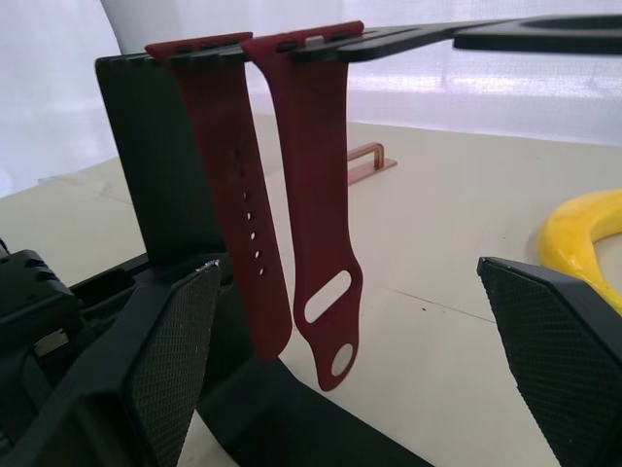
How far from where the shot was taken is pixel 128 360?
5.9 centimetres

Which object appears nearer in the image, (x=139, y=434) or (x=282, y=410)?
(x=139, y=434)

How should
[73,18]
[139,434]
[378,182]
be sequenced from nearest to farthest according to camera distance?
[139,434] < [378,182] < [73,18]

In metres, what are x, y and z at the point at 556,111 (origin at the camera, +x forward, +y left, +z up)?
(0.611, -0.389, 0.196)

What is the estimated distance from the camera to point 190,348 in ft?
0.261

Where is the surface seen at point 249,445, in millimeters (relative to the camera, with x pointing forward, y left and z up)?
(183, 31, -101)

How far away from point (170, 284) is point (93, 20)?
1.143 metres

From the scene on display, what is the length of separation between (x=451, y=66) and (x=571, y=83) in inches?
7.31

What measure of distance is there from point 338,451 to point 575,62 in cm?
65.5

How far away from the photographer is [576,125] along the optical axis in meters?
0.604

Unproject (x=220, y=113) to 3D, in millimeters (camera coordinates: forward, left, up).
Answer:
(95, 23, 30)

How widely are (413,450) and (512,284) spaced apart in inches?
4.99

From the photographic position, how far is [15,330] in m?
0.108

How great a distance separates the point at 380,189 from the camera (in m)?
0.434

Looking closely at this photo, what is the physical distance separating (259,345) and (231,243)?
42 mm

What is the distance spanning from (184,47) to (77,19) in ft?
3.560

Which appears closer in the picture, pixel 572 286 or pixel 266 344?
pixel 572 286

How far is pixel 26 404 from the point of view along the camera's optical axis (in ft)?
0.342

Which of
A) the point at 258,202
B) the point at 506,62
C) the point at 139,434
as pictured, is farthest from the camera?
the point at 506,62

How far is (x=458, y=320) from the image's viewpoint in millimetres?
247

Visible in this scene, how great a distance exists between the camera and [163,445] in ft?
0.216

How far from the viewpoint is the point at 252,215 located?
4.42 inches

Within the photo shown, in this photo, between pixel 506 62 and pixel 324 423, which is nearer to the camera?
pixel 324 423
